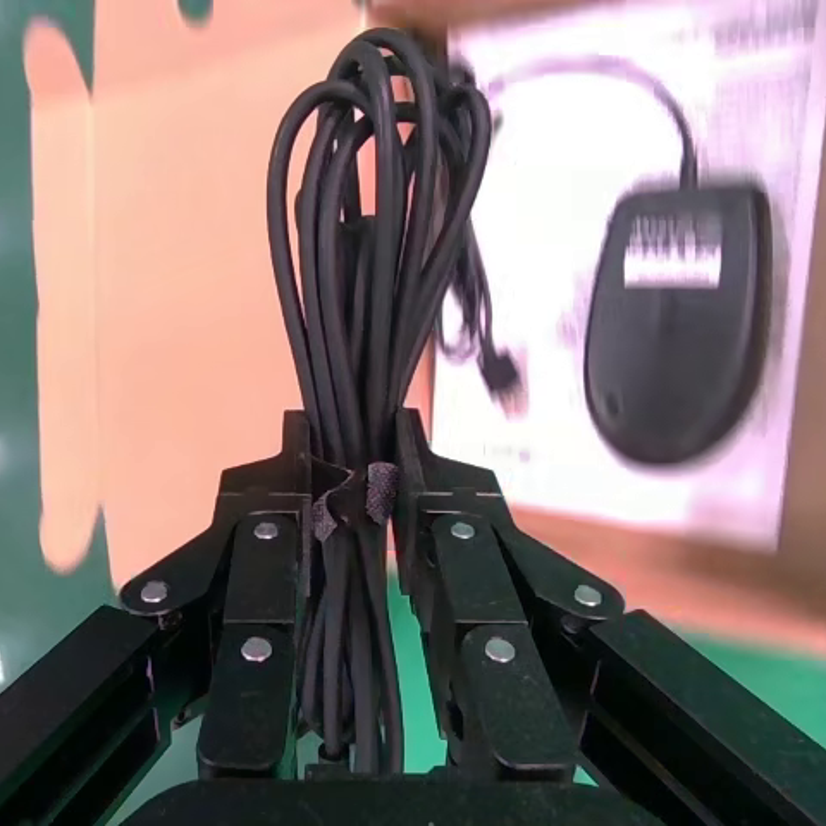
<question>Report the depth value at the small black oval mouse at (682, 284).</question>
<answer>It's about 10.8 inches away.</answer>
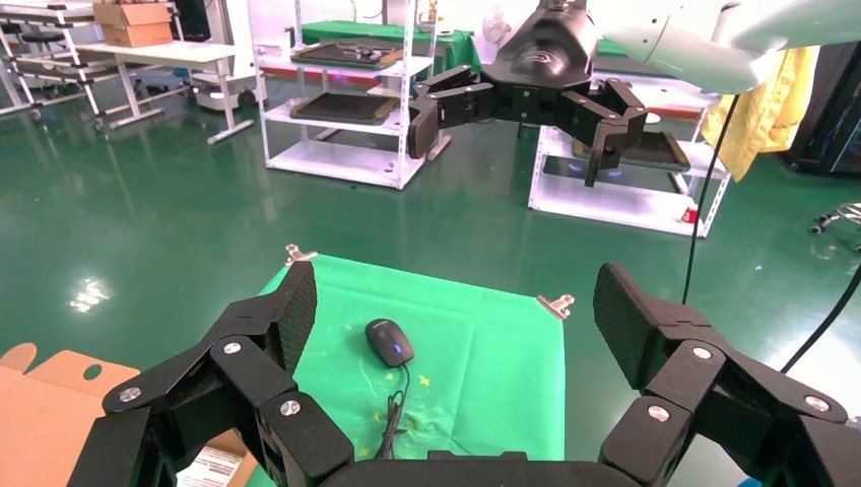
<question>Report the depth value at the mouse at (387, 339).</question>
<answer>It's about 28.4 inches away.</answer>
